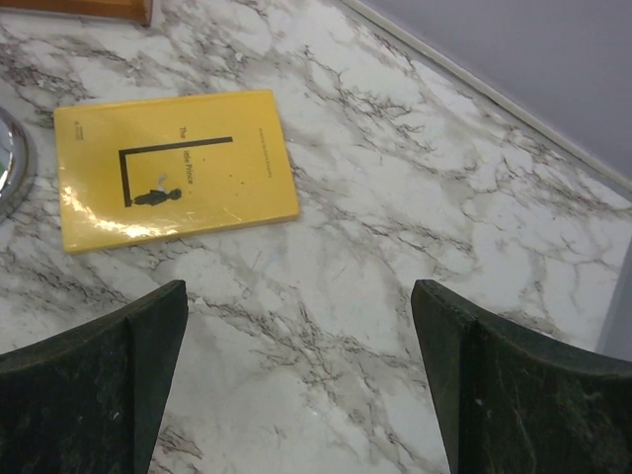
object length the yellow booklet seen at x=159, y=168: 8.5 inches
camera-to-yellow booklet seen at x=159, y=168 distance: 14.7 inches
